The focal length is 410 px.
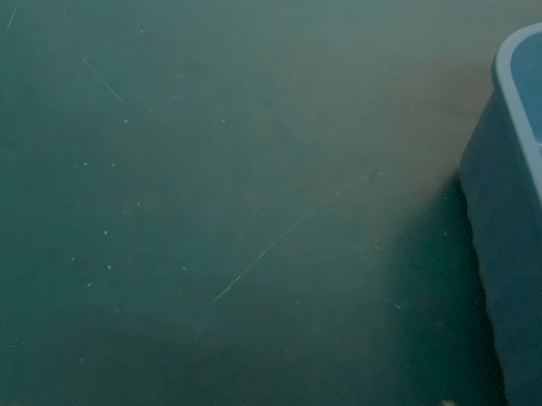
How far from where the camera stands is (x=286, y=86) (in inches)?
10.57

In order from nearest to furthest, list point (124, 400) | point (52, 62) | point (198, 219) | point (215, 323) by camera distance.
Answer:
point (124, 400)
point (215, 323)
point (198, 219)
point (52, 62)

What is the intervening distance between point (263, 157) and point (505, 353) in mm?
136

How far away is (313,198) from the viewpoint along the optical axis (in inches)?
8.57

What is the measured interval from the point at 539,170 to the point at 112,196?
7.13 inches

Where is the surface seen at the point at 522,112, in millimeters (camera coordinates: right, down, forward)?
(91, -31, 162)

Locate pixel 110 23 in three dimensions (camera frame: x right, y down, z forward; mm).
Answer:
(-123, -127, 297)

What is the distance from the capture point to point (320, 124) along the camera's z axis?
0.821 feet

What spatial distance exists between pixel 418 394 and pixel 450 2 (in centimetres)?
29.6

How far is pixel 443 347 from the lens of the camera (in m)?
0.178

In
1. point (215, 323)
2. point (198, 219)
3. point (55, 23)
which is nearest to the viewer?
point (215, 323)

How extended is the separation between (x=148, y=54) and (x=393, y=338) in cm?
22.6

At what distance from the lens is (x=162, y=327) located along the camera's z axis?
17.0 centimetres

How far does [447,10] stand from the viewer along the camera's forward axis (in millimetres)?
337

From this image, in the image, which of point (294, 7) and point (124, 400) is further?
point (294, 7)

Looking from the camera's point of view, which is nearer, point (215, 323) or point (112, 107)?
point (215, 323)

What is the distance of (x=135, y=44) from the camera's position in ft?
0.928

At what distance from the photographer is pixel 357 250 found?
0.660 ft

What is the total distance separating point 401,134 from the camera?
25.1 centimetres

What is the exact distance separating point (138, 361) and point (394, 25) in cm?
28.3

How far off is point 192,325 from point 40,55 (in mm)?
216

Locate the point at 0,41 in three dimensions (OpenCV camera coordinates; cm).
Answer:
(-19.7, -11.0, 27.5)

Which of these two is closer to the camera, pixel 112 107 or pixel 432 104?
pixel 112 107
